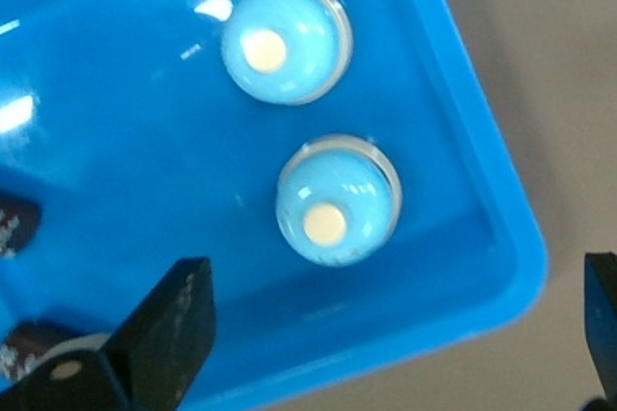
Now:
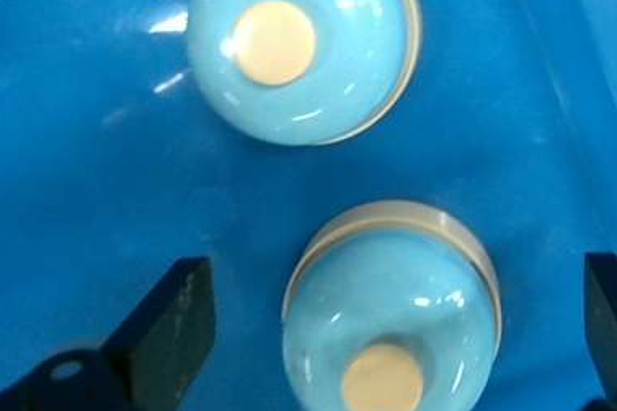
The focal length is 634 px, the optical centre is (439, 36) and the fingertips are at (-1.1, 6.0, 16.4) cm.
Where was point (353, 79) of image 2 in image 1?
[309, 68]
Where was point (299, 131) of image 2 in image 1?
[283, 96]
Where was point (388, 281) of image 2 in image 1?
[329, 174]
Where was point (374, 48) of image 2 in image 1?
[319, 51]
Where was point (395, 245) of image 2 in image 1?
[335, 158]
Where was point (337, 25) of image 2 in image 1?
[298, 41]
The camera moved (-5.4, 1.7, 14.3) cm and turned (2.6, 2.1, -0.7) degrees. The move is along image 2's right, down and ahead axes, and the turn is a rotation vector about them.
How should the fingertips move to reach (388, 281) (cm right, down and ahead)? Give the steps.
Match in image 1: (329, 174)
Lens distortion: small
Corrected for the turn = (329, 174) rotated by (-2.6, -2.1, 0.7) degrees = (302, 204)
Shift in x = 302 − 388 = -86 px
Pixels from centre = 302 − 439 = -137 px
Depth = (focal length × move right − pixels from centre × move ahead) / shift = (634 × (-5.4) − (-137) × 14.3) / (-86) = (-3423.6 − (-1959.1)) / (-86) = -1464.5 / (-86) = 17.0 cm
Right of the camera = (x − centre x) × depth / focal length = (388 − 439) × 17.0 / 634 = -1.4 cm
Down from the camera = (y − centre y) × depth / focal length = (281 − 36) × 17.0 / 634 = 6.6 cm
From the fingertips = (right, down, depth) − fingertips = (-1.4, 6.6, 17.0) − (-1.1, 6.0, 16.4) = (-0.3, 0.6, 0.6) cm
Between the fingers? maybe
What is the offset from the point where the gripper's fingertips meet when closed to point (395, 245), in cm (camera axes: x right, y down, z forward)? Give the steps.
Match in image 1: (335, 158)
Lens distortion: small
Corrected for the turn = (335, 158) rotated by (-2.6, -2.1, 0.7) degrees = (308, 188)
Shift in x = 308 − 395 = -87 px
Pixels from centre = 308 − 439 = -131 px
Depth = (focal length × move right − pixels from centre × move ahead) / shift = (634 × (-5.4) − (-131) × 14.3) / (-87) = (-3423.6 − (-1873.3)) / (-87) = -1550.3 / (-87) = 17.8 cm
Right of the camera = (x − centre x) × depth / focal length = (395 − 439) × 17.8 / 634 = -1.2 cm
Down from the camera = (y − centre y) × depth / focal length = (245 − 36) × 17.8 / 634 = 5.9 cm
From the fingertips = (right, down, depth) − fingertips = (-1.2, 5.9, 17.8) − (-1.1, 6.0, 16.4) = (-0.1, -0.1, 1.4) cm
Between the fingers? maybe
